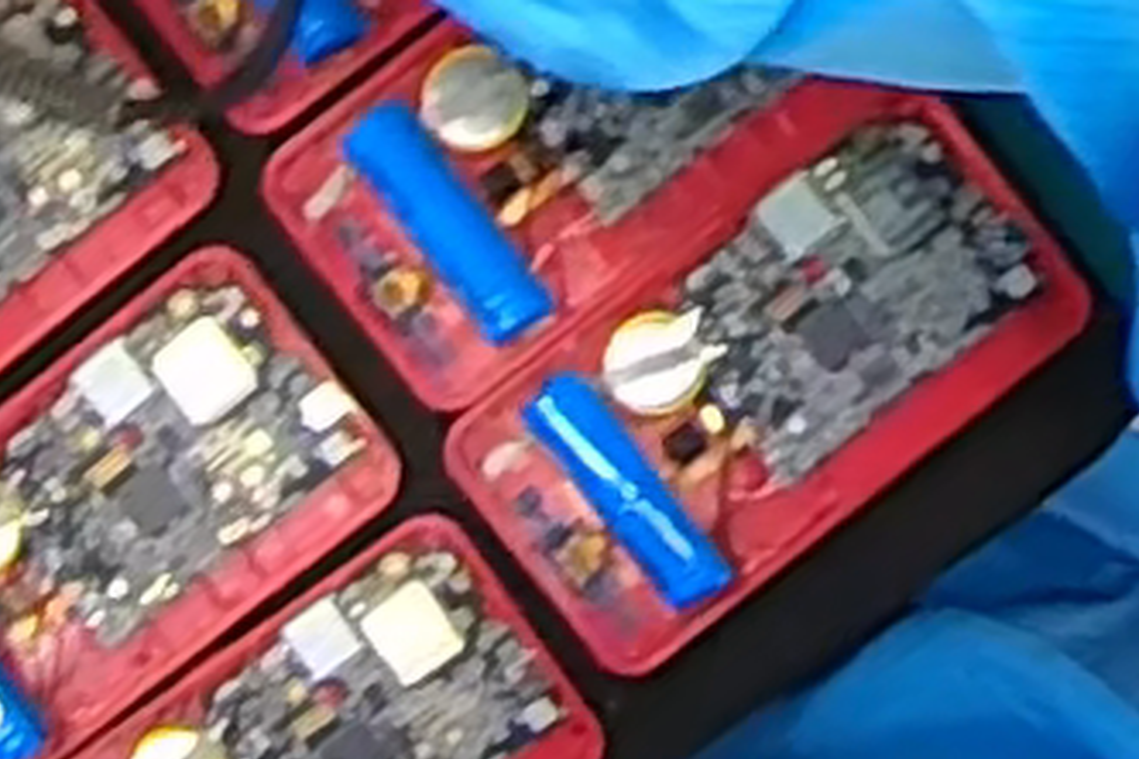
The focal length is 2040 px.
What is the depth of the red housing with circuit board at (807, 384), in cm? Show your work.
Edges: (522, 568), (1007, 176)
Actual span ≈ 12.4 cm
Apparent span = sqrt((1007 - 522)^2 + (568 - 176)^2) = 624 px
Distance = focal length * actual span / apparent span = 2040 * 12.4 / 624 = 40.5 cm
